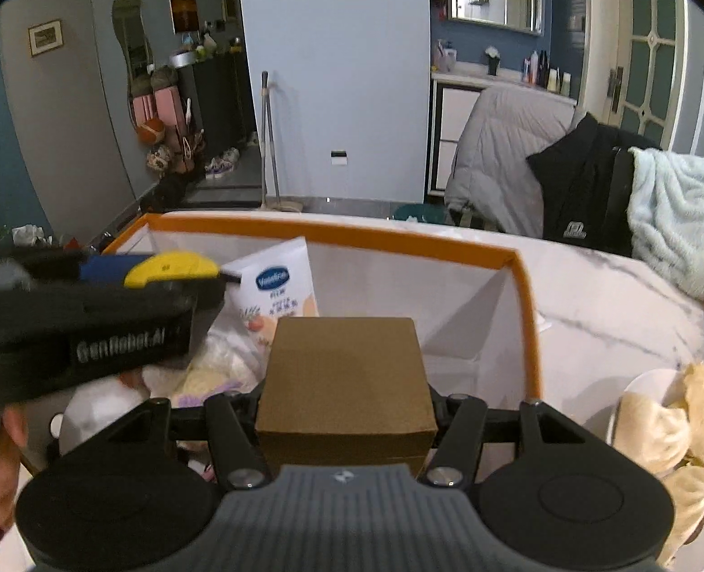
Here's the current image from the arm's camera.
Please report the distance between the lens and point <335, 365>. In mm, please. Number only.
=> 107
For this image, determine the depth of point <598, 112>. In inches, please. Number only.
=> 46
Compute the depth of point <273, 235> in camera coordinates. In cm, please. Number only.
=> 22
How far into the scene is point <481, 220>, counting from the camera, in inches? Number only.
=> 33
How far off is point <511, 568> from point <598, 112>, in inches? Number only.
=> 74
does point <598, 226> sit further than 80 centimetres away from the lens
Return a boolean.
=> false
